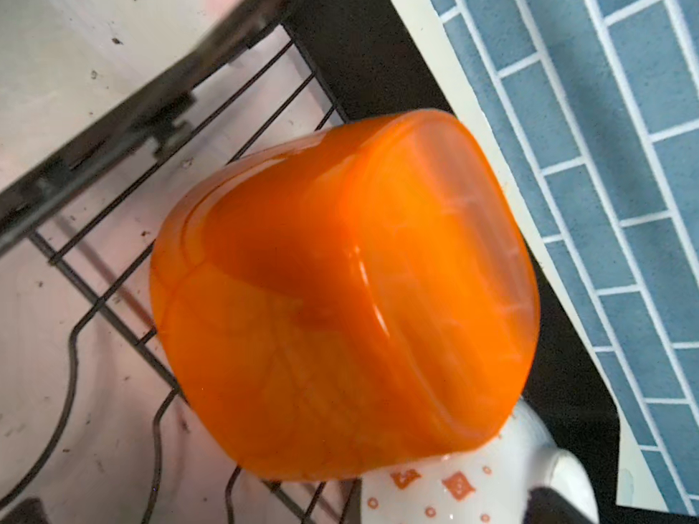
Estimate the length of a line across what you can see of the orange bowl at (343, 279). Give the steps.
True size ≈ 12.0 cm
Opposite edges: (164, 348), (528, 257)
Apparent size = √((528 - 164)² + (348 - 257)²) = 375 px
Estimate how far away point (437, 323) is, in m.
0.122
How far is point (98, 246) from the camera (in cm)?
17.5
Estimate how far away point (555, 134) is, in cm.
41.7
